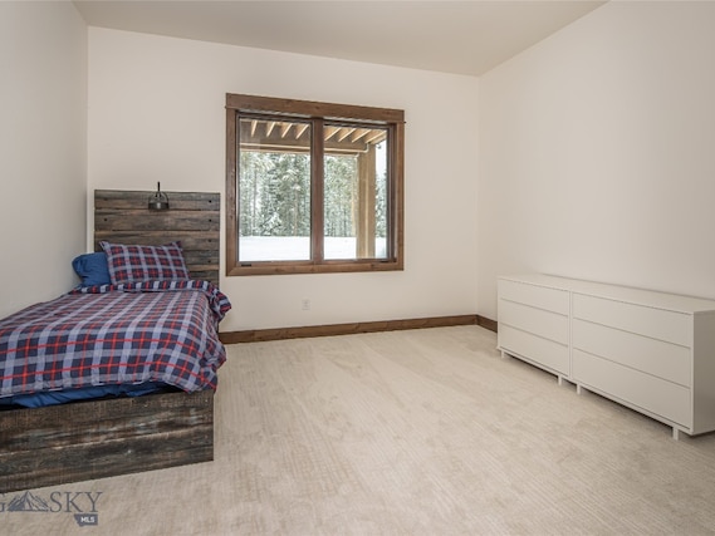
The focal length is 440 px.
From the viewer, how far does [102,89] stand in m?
3.63

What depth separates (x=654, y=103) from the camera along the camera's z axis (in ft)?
9.34

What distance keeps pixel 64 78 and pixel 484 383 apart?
3.60 m

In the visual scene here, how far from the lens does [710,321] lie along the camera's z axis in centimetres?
220

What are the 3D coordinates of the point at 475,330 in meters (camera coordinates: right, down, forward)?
(1.22, 0.65, 4.59)

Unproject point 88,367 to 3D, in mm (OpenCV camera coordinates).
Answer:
(-1098, 405, 1786)

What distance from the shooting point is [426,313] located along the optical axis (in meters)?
4.72

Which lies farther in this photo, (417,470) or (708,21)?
(708,21)

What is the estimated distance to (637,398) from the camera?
2.46 m

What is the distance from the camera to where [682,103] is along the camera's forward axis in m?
2.67

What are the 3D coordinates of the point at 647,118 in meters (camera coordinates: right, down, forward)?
(1.88, -0.97, 2.89)

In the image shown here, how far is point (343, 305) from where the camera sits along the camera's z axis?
173 inches

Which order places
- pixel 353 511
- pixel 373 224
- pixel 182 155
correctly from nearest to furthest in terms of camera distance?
pixel 353 511 < pixel 182 155 < pixel 373 224

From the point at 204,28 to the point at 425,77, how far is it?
2189 millimetres

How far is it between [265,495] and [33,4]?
2972mm

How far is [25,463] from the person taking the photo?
1738mm

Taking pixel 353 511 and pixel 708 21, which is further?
pixel 708 21

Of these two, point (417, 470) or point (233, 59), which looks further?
point (233, 59)

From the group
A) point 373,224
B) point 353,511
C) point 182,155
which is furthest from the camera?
point 373,224

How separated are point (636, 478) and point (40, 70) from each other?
3812mm

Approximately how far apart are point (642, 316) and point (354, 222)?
8.87 ft

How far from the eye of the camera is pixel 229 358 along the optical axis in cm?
358

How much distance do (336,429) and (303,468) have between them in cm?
40
